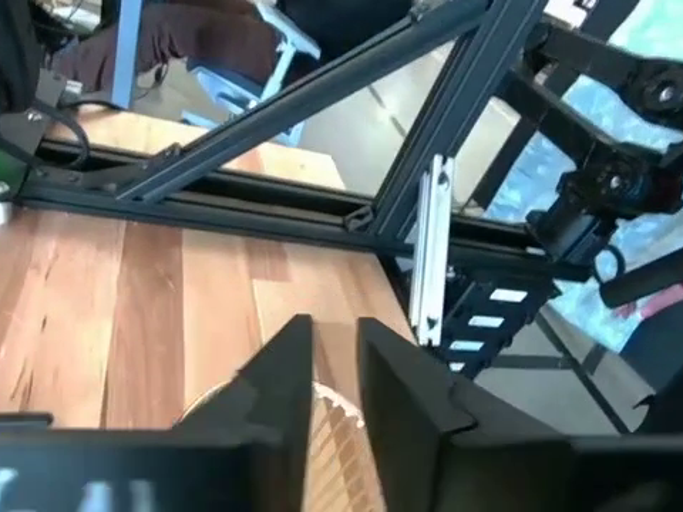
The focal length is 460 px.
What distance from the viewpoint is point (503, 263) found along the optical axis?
1.593ft

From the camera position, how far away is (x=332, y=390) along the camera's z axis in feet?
0.96

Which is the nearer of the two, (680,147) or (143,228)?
(143,228)

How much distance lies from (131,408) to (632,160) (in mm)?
473

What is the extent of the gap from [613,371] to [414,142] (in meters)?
2.11

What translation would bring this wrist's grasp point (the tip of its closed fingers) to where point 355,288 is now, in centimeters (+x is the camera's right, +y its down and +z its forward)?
(1.0, 0.6, 27.2)

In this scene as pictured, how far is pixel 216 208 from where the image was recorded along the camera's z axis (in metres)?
0.37

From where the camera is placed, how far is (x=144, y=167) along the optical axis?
32.5cm

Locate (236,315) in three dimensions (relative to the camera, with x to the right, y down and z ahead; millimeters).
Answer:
(-72, 41, 312)

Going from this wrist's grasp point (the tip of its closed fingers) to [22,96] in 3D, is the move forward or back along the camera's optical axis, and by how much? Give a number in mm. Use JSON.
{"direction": "forward", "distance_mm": 55}

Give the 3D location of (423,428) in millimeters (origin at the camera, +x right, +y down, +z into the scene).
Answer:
(12, 25, 67)

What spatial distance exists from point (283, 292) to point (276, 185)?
0.12 meters

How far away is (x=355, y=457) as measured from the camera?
0.26m

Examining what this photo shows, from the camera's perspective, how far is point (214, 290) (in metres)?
0.32

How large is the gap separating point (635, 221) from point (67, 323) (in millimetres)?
538

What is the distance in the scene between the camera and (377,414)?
0.09 meters

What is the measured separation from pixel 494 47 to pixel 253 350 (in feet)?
0.84

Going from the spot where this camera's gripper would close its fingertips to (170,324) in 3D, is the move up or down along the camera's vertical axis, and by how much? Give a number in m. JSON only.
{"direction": "down", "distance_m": 0.023}

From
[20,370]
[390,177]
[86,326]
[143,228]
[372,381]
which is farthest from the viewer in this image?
[390,177]

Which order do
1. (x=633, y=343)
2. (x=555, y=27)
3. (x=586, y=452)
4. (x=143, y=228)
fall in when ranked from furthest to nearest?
(x=633, y=343), (x=555, y=27), (x=143, y=228), (x=586, y=452)

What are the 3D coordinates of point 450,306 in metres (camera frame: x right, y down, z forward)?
(0.115, 0.054, 0.503)

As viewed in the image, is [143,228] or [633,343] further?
[633,343]

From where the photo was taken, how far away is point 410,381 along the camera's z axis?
0.07 metres

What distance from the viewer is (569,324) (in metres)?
2.23

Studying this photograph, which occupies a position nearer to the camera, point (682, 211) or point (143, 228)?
point (143, 228)

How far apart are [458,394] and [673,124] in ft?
1.61

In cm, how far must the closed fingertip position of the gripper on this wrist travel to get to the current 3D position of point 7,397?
20.1
